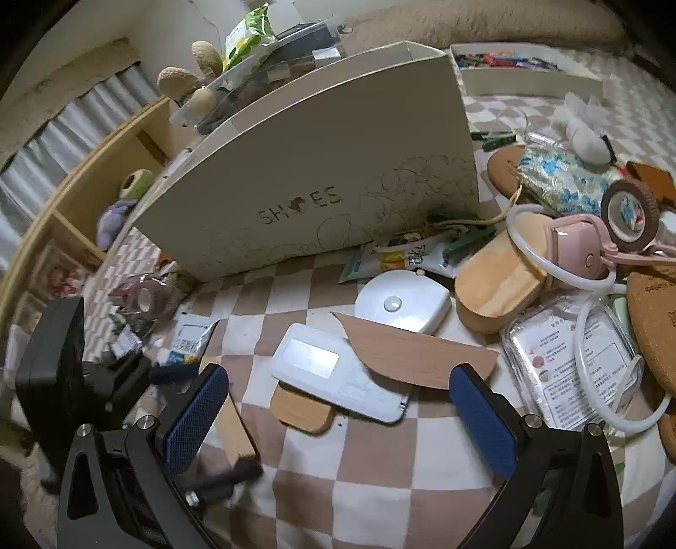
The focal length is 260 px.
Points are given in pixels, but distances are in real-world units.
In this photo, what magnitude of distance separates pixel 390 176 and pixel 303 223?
2.88 inches

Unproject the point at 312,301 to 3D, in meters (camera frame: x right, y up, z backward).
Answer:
(-0.021, -0.008, -0.196)

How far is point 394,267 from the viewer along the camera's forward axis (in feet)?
0.54

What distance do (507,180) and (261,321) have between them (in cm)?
23.1

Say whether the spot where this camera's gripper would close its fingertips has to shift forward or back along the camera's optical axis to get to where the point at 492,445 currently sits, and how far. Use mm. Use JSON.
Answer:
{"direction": "back", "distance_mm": 64}

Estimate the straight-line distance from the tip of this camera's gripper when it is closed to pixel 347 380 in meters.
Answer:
0.01

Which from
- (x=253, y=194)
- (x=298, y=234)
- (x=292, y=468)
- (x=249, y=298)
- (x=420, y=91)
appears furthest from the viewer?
(x=249, y=298)

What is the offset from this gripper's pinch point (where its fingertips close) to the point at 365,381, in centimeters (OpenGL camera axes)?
(1.2, -1.2, -0.3)

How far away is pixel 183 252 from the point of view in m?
0.23

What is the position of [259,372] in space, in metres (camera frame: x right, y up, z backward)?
(-0.058, -0.059, -0.174)

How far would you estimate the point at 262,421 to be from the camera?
0.491 feet

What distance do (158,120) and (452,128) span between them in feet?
4.20

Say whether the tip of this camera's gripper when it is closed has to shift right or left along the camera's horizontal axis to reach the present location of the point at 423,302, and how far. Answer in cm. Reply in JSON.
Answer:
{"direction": "right", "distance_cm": 4.6}

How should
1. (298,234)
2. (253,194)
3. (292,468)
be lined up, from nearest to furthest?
(292,468) < (253,194) < (298,234)

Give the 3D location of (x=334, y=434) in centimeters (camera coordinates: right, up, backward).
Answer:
(-0.3, -8.0, -12.9)

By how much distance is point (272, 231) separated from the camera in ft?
0.64

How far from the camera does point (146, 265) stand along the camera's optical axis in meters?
0.40

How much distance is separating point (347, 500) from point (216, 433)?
0.11 meters

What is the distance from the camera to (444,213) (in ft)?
0.51

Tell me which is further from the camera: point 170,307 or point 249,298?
point 170,307

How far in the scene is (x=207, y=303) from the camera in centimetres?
25.2

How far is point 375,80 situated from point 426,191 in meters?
0.07

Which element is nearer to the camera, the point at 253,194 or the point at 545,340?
the point at 545,340

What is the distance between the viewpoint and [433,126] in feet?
0.36

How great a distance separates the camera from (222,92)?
0.34m

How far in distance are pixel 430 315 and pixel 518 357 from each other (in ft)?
0.18

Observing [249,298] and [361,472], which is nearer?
[361,472]
